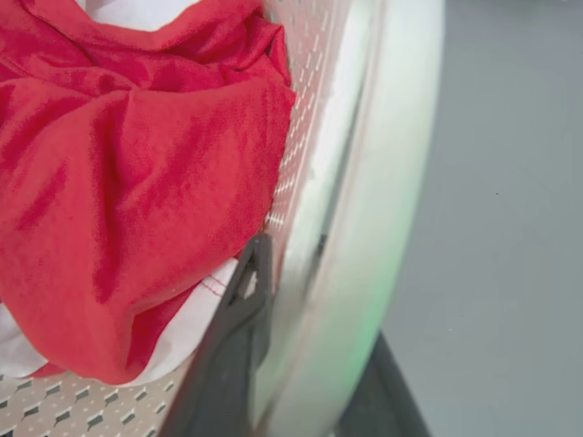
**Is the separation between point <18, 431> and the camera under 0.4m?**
Yes

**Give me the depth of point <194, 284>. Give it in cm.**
Roughly 18.8cm.

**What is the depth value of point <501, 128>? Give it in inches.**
I'd estimate 15.8in.

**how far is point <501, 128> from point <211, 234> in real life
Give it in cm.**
roughly 34.1cm

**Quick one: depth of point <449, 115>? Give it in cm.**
About 40.2cm.

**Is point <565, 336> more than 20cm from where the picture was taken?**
Yes

